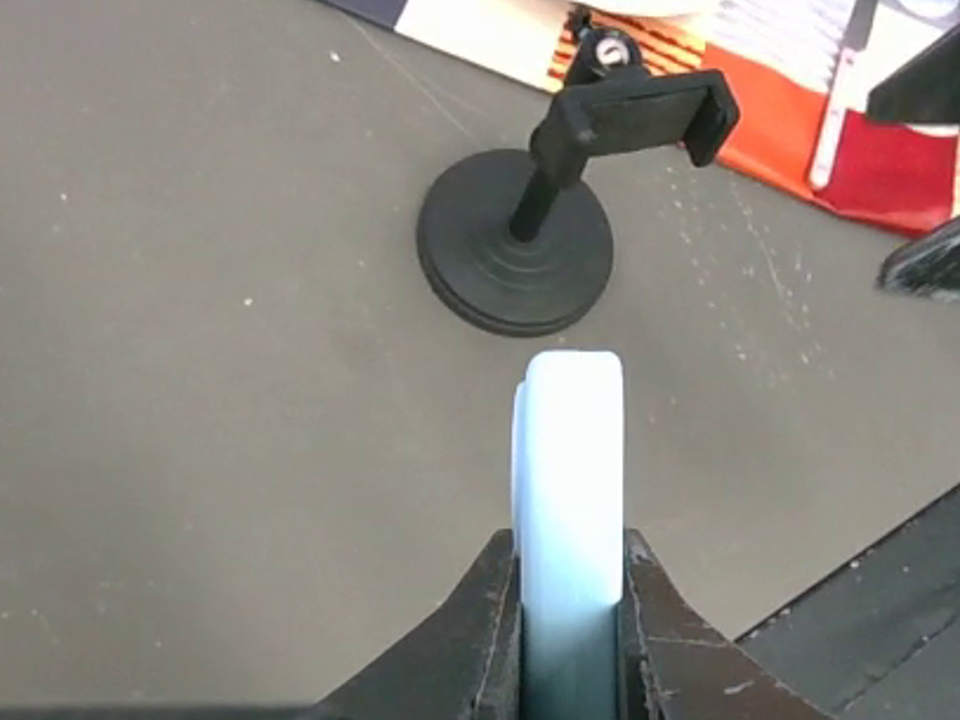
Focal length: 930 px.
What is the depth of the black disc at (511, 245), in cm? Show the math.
Physical size ≈ 11.0 cm
Endpoints: (424, 200), (600, 291)
Size in the image = √((600 − 424)² + (291 − 200)²) = 198 px
Depth = focal length × physical size / size in the image = 930 × 11.0 / 198 = 51.7 cm
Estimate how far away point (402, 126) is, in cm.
53.1
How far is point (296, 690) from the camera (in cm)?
44.1
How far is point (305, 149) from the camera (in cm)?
51.2
